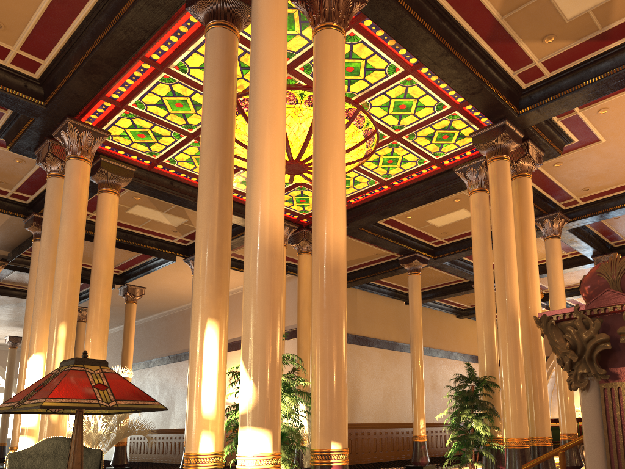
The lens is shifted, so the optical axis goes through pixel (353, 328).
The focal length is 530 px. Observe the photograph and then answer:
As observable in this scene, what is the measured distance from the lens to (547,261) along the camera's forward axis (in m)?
12.3

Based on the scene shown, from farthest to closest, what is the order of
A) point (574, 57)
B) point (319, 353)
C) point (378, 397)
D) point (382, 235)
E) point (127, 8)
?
point (378, 397)
point (382, 235)
point (574, 57)
point (127, 8)
point (319, 353)

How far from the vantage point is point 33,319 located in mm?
8380

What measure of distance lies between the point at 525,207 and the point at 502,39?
2831 millimetres

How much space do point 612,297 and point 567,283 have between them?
1920cm

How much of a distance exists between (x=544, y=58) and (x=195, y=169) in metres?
6.52

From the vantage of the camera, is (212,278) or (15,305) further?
(15,305)

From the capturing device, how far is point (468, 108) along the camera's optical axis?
339 inches

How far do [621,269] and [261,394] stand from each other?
3220 millimetres

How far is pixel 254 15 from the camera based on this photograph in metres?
5.08

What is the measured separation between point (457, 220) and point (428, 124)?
178 inches

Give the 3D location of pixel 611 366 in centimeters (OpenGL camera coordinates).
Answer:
(79, -12, -163)

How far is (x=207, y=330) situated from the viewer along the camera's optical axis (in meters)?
5.03

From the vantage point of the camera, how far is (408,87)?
317 inches

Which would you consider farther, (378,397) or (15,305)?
(15,305)

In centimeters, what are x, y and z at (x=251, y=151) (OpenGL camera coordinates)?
(-96, 161, -481)

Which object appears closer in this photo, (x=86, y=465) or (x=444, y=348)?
(x=86, y=465)

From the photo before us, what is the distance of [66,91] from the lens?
7528 mm

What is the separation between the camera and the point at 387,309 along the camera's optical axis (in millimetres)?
19931

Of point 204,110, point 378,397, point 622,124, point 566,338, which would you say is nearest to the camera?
point 566,338

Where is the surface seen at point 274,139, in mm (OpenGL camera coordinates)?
(-750, 1719, -4816)

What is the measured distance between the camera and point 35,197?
37.7ft

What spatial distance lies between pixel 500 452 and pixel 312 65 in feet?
22.0
